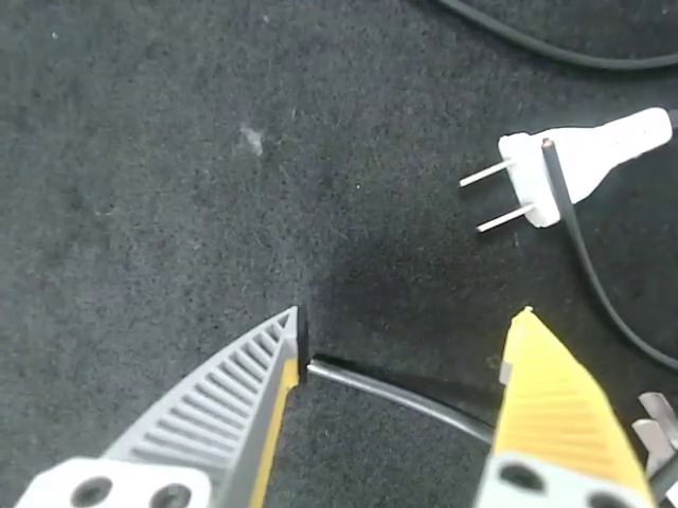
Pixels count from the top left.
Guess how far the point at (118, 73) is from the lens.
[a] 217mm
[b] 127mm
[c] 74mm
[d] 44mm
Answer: [b] 127mm
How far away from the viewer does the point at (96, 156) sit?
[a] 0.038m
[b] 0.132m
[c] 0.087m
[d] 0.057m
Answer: [b] 0.132m
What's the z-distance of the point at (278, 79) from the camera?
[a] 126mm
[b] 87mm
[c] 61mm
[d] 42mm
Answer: [a] 126mm
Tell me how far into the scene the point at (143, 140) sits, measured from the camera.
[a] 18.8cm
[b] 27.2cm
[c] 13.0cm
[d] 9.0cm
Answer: [c] 13.0cm
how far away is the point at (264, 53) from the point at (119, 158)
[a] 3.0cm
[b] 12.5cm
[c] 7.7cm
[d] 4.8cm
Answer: [d] 4.8cm
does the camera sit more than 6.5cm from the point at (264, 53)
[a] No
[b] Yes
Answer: [b] Yes
